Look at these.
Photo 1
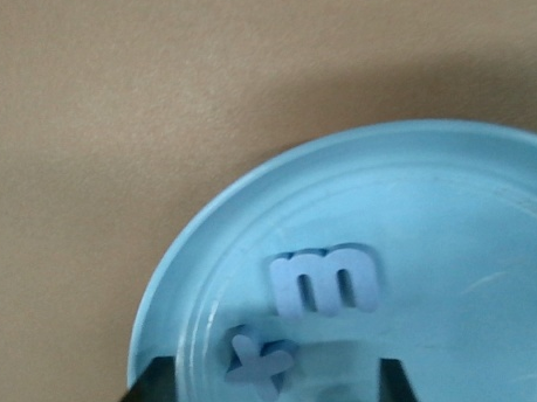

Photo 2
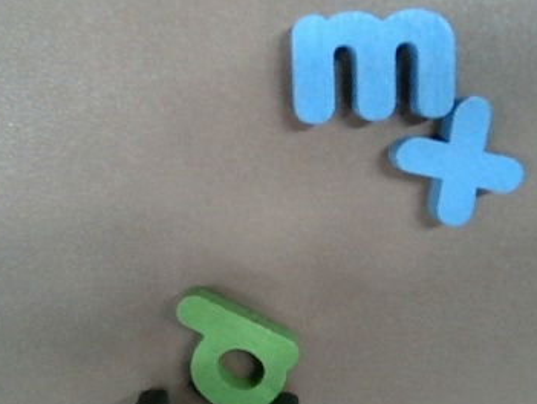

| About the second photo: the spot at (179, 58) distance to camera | 141 mm |
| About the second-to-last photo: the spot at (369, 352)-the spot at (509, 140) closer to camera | the spot at (509, 140) |
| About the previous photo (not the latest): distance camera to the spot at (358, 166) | 146 mm |
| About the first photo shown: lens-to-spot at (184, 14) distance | 158 mm |
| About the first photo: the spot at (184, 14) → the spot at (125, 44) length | 24 mm |
